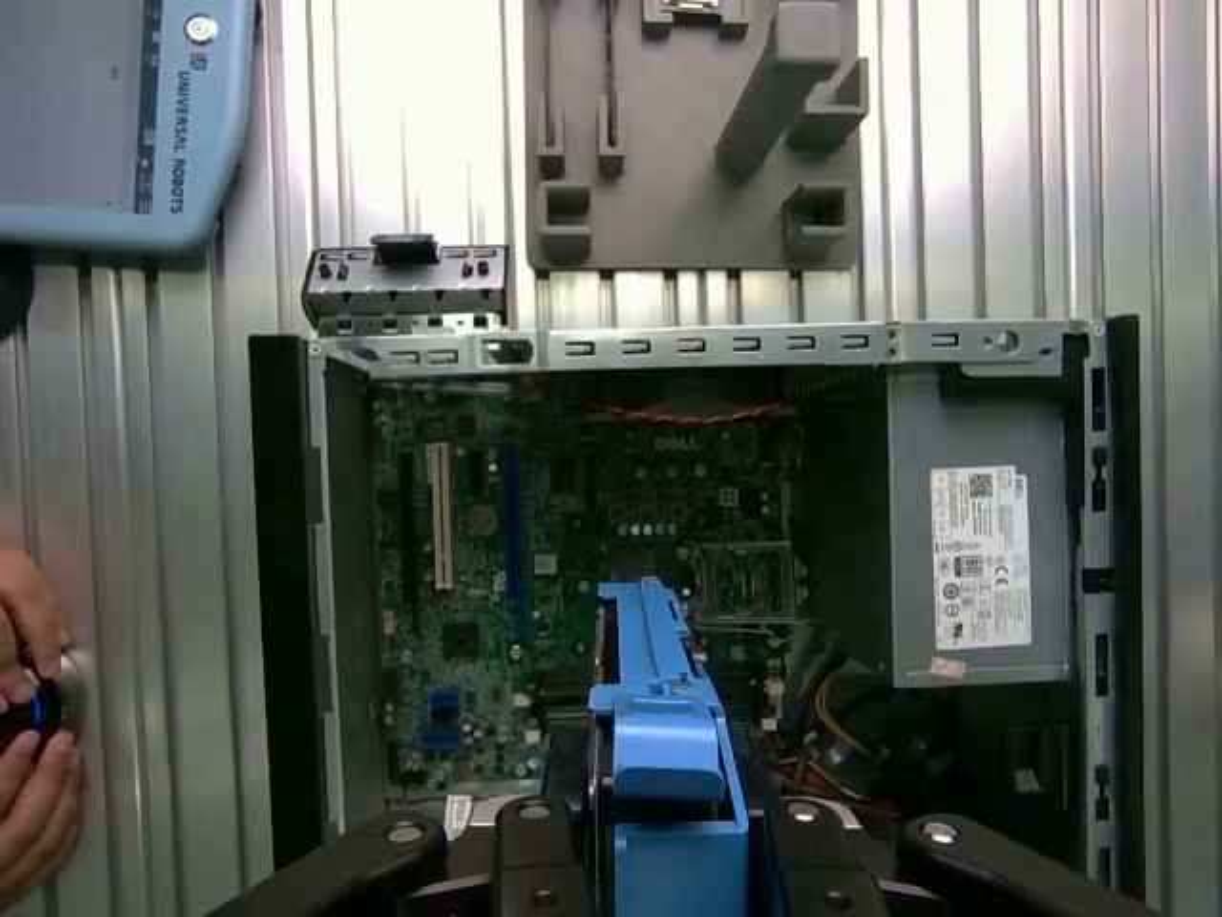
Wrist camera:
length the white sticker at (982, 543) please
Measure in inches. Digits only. 3.0
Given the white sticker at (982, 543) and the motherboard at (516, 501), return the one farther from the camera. motherboard
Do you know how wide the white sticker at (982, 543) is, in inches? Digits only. 1.6
